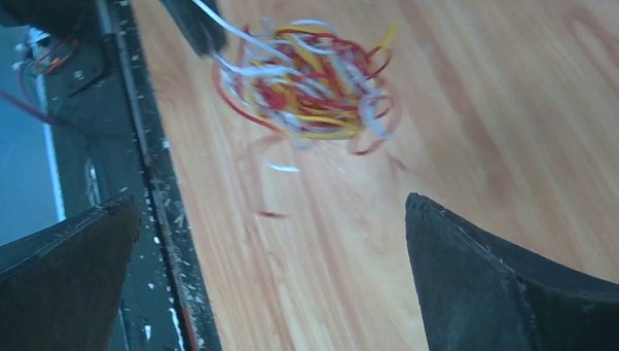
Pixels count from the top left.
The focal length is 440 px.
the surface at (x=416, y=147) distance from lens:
34.6 centimetres
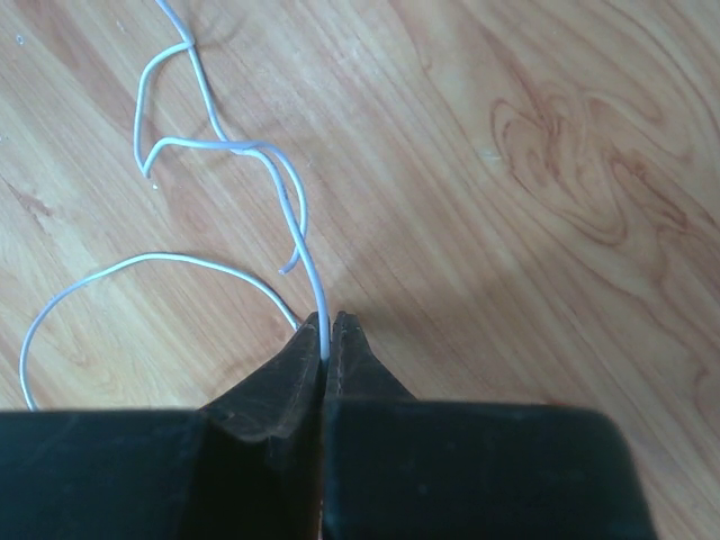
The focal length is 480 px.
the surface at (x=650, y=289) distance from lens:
12.3 centimetres
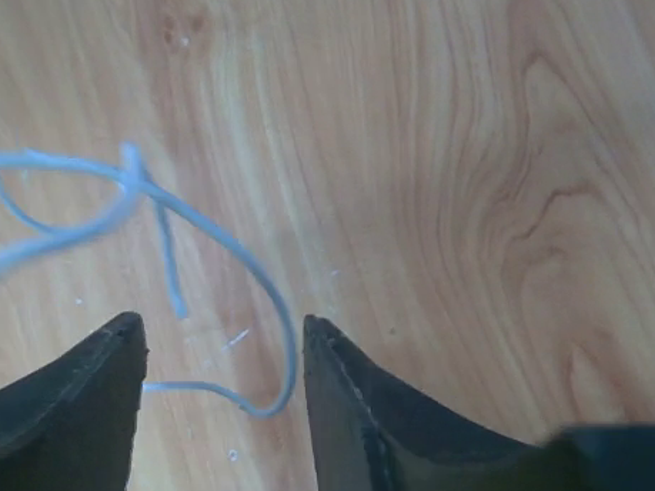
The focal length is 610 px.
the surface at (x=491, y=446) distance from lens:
7.3 centimetres
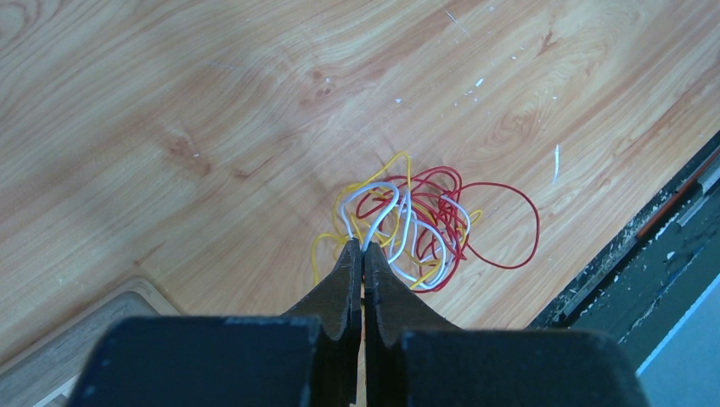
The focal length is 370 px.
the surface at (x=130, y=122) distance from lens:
19.7 centimetres
